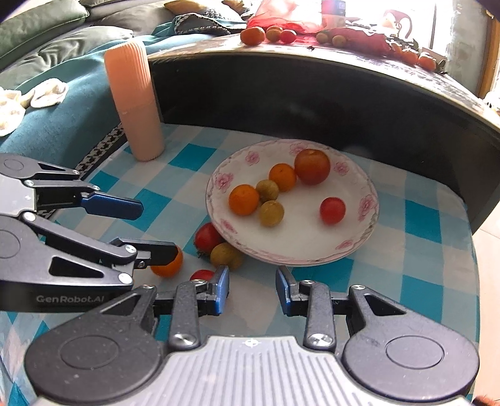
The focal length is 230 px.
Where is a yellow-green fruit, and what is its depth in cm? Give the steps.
Position in the image: (271, 212)
Endpoints: (271, 200), (271, 226)
Size in pixels = 226 − 200 = 26 px
True size ≈ 2.6 cm
Depth = focal length × true size ÷ size in pixels = 230 × 2.6 ÷ 26 = 23.0 cm
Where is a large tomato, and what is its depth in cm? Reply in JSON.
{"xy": [207, 237], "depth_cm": 21.7}
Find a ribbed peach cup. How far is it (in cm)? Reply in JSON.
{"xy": [125, 61], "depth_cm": 20.8}
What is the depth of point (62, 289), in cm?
6.4
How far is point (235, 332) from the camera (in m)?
0.178
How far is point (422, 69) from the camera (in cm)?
31.9
